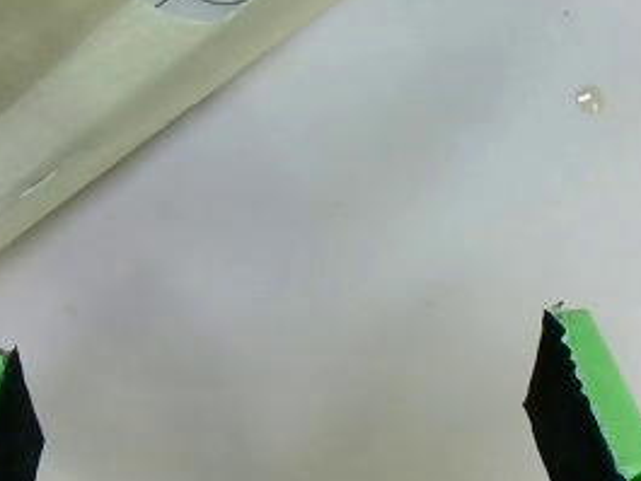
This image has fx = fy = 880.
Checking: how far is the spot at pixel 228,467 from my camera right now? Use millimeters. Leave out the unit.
246
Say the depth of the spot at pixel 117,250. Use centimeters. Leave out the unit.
24
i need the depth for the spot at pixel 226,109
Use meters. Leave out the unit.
0.24
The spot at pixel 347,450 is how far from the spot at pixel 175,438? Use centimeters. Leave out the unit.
5
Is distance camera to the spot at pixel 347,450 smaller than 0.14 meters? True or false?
False.
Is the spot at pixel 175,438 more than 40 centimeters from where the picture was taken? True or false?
False.
